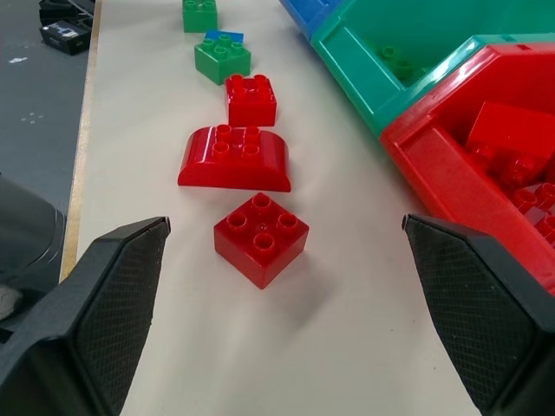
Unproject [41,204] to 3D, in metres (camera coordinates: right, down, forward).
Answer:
(-0.250, -0.002, 0.369)

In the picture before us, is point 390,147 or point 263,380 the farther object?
point 390,147

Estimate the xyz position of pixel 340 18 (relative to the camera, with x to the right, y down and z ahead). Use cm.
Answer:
(4.9, -13.7, 24.8)

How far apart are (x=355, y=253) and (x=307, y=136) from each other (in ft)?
0.314

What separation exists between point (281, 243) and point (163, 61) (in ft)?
0.709

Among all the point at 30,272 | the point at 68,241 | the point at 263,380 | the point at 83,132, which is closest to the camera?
the point at 263,380

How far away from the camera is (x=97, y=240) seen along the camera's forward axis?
0.076 m

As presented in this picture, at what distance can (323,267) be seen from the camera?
166 millimetres

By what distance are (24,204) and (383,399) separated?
14.66 inches

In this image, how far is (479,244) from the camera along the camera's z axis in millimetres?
75

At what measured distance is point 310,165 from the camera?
21.4 centimetres

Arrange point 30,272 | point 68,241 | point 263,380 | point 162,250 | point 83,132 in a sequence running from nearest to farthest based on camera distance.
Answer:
point 162,250, point 263,380, point 68,241, point 83,132, point 30,272

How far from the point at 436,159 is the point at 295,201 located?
3.01 inches

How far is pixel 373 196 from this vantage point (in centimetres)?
19.8

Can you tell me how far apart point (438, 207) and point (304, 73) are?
174 millimetres

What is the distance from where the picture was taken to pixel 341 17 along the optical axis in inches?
9.80

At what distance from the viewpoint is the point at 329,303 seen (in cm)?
15.3

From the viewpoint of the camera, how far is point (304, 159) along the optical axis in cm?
21.8

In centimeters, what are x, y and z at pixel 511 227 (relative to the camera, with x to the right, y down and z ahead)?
(10.3, 0.9, 14.6)

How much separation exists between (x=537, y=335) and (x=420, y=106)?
150 mm

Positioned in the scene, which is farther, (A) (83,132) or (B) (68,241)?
(A) (83,132)

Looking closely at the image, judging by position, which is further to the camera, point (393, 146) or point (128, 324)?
point (393, 146)

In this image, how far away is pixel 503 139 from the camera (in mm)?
162
